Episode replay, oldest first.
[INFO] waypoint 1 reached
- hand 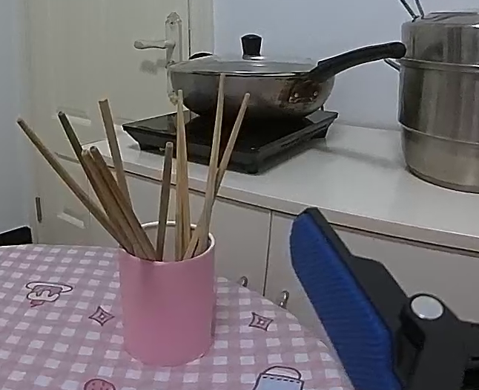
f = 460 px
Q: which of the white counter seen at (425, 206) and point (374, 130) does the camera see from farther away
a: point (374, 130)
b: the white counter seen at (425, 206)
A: a
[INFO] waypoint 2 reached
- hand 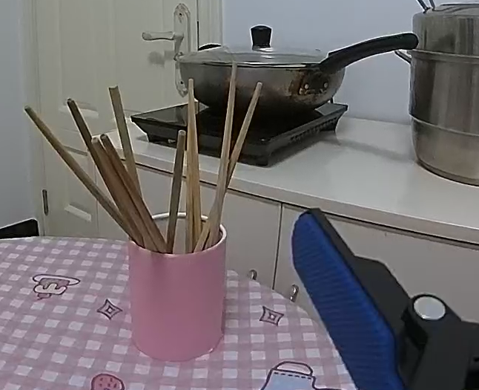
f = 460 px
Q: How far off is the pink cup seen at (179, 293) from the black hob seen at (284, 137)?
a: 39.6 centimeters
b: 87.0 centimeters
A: a
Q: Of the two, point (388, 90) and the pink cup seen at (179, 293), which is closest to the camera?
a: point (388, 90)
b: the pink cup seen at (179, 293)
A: b
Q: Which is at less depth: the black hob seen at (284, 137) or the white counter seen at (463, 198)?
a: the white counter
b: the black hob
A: a
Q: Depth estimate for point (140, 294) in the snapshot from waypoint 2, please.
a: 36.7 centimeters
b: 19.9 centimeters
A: a
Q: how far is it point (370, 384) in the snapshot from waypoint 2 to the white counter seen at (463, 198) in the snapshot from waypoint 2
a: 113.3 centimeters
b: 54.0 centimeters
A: b
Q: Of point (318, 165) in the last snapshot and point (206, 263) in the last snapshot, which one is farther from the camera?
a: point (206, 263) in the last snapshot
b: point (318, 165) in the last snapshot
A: b
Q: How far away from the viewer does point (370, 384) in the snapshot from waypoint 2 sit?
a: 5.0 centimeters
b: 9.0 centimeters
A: b
